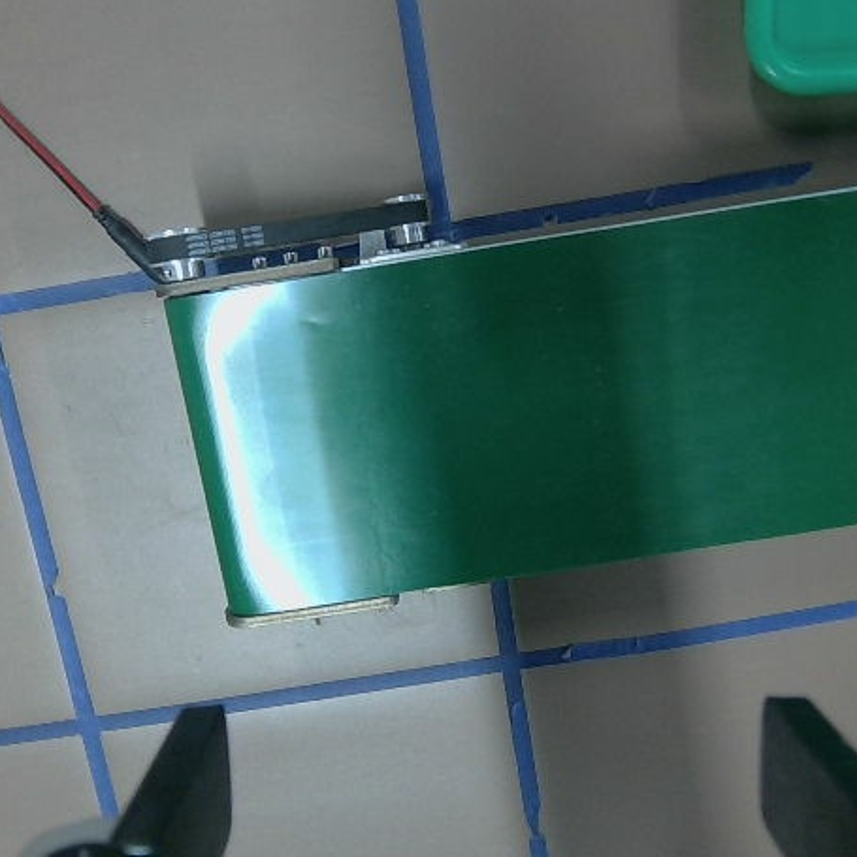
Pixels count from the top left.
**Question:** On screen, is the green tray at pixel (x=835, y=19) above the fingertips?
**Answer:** Yes.

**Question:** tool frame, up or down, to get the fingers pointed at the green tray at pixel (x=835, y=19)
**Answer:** Up.

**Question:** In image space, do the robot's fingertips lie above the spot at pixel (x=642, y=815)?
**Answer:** Yes.

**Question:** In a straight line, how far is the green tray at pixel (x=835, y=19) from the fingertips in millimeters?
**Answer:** About 403 millimetres.

